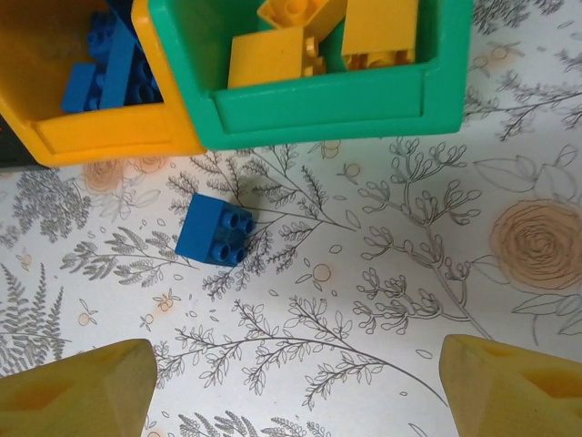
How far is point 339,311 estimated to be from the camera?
6.77 inches

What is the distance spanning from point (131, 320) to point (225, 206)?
0.335 feet

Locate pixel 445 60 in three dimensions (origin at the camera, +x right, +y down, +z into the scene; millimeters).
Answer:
(55, -57, 127)

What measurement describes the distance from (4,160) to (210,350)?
0.615 ft

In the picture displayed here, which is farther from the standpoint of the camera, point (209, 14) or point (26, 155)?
point (26, 155)

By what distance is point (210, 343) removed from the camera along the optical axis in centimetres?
19.2

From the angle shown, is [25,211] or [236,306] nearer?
[236,306]

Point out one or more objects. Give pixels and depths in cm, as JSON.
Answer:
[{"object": "yellow bin", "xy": [100, 137], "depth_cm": 19.7}, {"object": "table", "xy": [409, 273], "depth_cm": 16.4}, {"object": "green bin", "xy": [318, 109], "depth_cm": 15.4}]

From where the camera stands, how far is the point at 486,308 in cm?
15.1

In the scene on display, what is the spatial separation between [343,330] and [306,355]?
0.022m

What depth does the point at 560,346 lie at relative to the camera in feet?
0.458

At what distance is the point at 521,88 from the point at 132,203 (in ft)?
0.746

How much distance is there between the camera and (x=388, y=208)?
0.570ft

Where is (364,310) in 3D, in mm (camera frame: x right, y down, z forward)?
(33, 44, 168)

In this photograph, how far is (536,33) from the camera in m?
0.166

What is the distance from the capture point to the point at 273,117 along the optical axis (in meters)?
0.161

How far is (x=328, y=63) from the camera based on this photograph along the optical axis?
0.196 meters

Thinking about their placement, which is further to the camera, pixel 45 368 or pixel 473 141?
pixel 473 141
